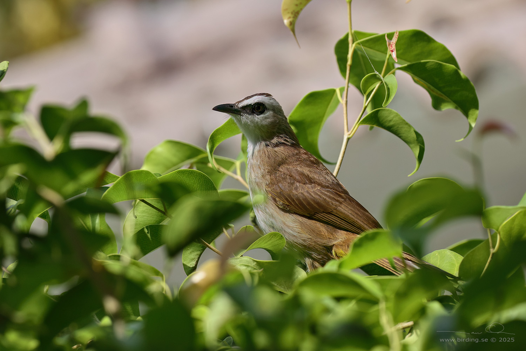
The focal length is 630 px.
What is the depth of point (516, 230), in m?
0.25
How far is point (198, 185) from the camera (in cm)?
26.3
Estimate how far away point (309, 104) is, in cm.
33.7
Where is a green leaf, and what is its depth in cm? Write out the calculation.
Location: (378, 51)
Edge pixels: (336, 57), (446, 47)
Apparent span = sqrt((446 - 336)**2 + (57 - 47)**2) = 110 px
Real span ~ 5.6 cm
Distance from the camera = focal length * real span / apparent span = 630 * 5.6 / 110 = 32.1 cm
